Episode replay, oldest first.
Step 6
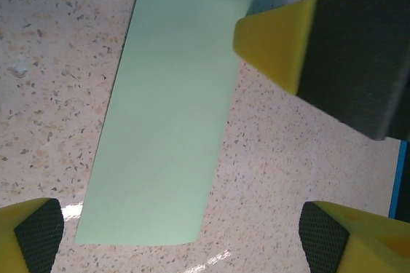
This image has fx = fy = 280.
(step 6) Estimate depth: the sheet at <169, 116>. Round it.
8 inches.
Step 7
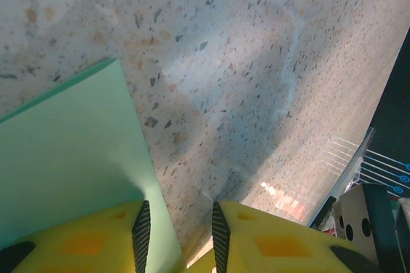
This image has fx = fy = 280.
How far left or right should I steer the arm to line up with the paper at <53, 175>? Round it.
Left by 1 inch.
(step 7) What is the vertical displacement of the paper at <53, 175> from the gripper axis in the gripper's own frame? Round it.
Up by 1 inch.
